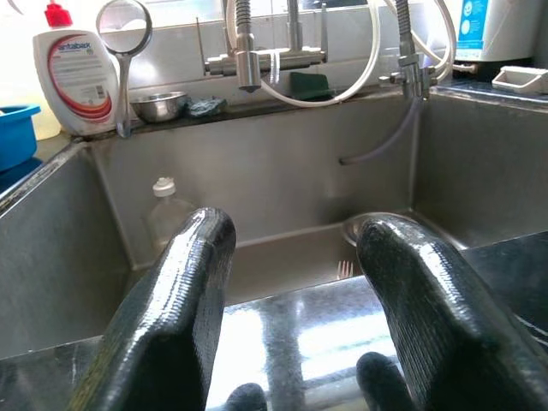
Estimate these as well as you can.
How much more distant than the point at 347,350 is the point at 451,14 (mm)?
462 mm
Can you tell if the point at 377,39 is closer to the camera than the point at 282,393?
No
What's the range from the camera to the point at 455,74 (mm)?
559 mm
